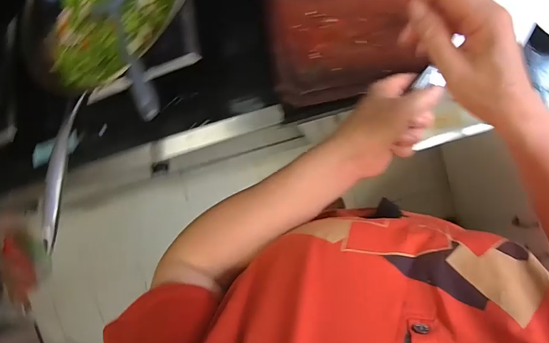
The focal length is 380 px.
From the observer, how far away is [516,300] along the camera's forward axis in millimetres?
239

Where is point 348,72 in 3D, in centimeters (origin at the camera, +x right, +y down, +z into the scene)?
(10.5, -14.2, 53.0)

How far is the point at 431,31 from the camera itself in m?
0.23

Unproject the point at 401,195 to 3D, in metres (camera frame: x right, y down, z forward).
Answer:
(0.413, 0.082, 1.211)

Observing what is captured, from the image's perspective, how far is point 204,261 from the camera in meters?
0.36

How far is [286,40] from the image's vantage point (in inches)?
22.03

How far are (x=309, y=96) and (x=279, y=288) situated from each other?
1.099 feet

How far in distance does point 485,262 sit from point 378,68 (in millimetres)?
335

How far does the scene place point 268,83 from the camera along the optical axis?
567 mm

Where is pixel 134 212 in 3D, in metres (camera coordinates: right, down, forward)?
(-0.500, 0.150, 1.292)

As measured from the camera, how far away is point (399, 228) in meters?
0.34

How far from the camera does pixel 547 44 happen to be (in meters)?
0.50

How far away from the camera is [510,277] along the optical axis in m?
0.26

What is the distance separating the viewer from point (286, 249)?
0.32 meters
